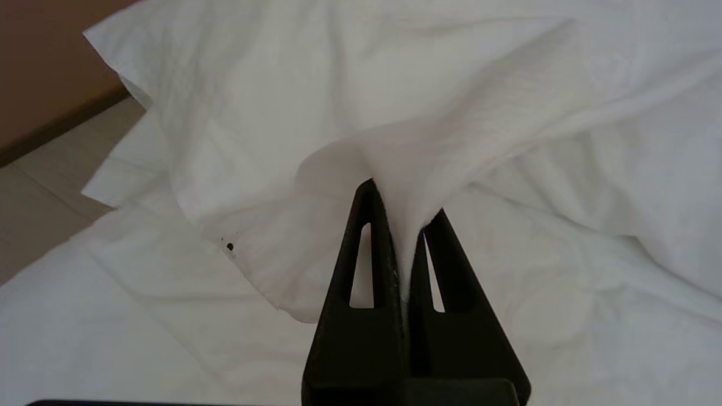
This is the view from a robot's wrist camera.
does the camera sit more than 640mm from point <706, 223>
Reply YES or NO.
NO

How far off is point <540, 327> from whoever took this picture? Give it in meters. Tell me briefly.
The camera sees point <540, 327> at a depth of 0.316m.

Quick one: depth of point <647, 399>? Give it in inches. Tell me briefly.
Seen from the camera, point <647, 399> lies at a depth of 11.8in.

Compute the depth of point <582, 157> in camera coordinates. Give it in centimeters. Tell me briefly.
Point <582, 157> lies at roughly 32.8cm from the camera.

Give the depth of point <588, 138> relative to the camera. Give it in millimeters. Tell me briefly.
Measured from the camera, point <588, 138> is 325mm away.

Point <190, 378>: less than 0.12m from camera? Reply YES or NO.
NO

